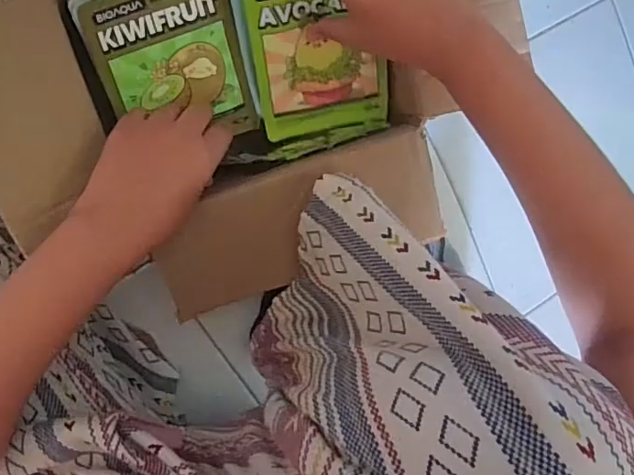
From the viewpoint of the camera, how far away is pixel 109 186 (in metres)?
0.34

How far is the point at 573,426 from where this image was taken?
192mm

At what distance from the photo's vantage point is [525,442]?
193mm

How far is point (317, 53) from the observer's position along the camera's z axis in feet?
1.45

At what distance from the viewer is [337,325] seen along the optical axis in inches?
15.78

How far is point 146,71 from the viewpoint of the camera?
0.41 metres

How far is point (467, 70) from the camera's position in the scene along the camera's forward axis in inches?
13.56

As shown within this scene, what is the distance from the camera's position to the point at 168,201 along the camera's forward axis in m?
0.36

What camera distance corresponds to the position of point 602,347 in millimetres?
306
